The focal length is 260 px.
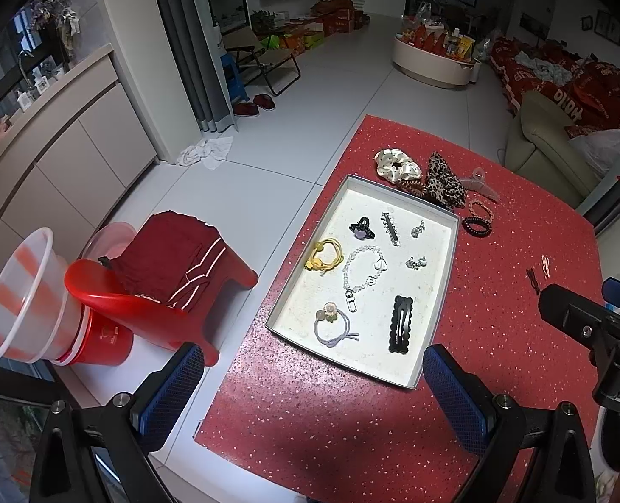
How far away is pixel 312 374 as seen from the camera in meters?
0.32

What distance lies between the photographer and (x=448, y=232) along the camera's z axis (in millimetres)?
413

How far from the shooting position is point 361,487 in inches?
9.15

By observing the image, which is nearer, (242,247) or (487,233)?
(487,233)

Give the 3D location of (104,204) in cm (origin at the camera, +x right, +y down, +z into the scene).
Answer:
(-112.2, -28.0, 109.1)

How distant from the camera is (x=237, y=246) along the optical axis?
1.09 m

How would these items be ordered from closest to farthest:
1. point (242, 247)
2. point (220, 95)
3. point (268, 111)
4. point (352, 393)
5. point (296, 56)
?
point (352, 393) → point (242, 247) → point (220, 95) → point (268, 111) → point (296, 56)

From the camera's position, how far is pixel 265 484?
0.64 meters

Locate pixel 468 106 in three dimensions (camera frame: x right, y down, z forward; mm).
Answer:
(1341, -1276, 1689)

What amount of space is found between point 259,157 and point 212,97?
1.611 feet

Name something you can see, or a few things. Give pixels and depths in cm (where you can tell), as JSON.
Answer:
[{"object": "leopard scrunchie", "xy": [444, 183], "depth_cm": 43.3}, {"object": "bead chain", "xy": [362, 272]}, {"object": "white tray", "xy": [436, 301], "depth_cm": 35.1}, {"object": "yellow hair tie", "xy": [323, 254]}, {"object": "black snap clip", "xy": [400, 323], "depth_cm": 33.8}, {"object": "black coil tie", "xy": [477, 226]}]

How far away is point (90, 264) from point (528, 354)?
1.00m

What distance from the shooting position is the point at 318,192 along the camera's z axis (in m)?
1.20

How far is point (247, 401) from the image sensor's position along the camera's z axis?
0.30 meters

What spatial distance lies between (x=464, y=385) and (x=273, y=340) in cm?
30.0

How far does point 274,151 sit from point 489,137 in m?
1.54

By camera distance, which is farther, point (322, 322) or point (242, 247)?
point (242, 247)

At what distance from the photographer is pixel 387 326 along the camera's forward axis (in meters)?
0.34
